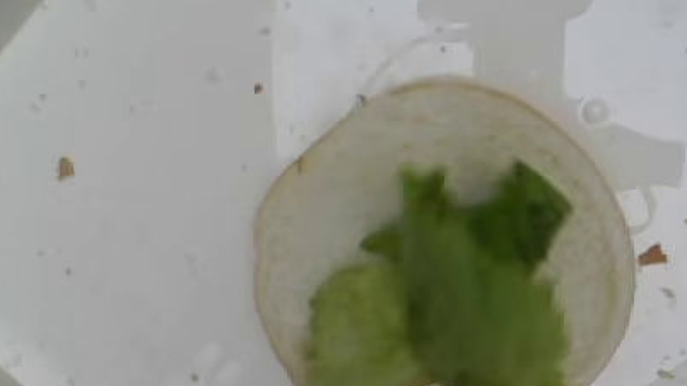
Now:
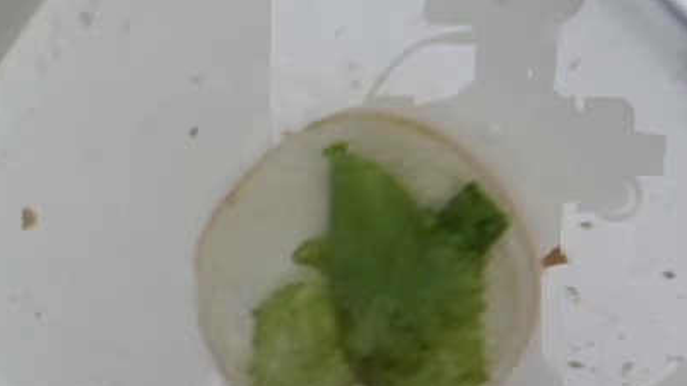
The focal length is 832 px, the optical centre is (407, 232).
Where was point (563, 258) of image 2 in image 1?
[661, 256]
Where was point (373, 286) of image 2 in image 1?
[456, 276]
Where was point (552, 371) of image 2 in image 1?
[635, 378]
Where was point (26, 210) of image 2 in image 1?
[63, 159]
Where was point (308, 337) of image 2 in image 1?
[375, 325]
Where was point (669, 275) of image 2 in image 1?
out of view
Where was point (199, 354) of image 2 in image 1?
[244, 331]
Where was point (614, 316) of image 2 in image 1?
out of view
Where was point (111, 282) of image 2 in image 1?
[154, 246]
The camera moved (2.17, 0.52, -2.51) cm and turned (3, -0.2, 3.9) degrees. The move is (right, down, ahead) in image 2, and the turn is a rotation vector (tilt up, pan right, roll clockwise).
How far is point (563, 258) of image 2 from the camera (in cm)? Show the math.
Match in image 1: (661, 256)
Lens distortion: small
With the camera's turn undone = (661, 256) rotated by (-3, 0.2, -3.9) degrees = (667, 282)
Shift in x = 667 - 563 = 104 px
Pixels from centre = 667 - 407 = 260 px
Depth = (focal length · move right - pixels from centre · move ahead) / shift = (832 · 2.17 - 260 · (-2.51)) / 104 = (1805.44 - (-652.6)) / 104 = 2458.04 / 104 = 23.6 cm
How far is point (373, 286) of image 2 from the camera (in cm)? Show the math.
Match in image 1: (456, 276)
Lens distortion: small
With the camera's turn undone = (456, 276) rotated by (-3, 0.2, -3.9) degrees = (463, 316)
Shift in x = 463 - 373 = 90 px
Pixels from centre = 463 - 407 = 56 px
Depth = (focal length · move right - pixels from centre · move ahead) / shift = (832 · 2.17 - 56 · (-2.51)) / 90 = (1805.44 - (-140.56)) / 90 = 1946 / 90 = 21.6 cm
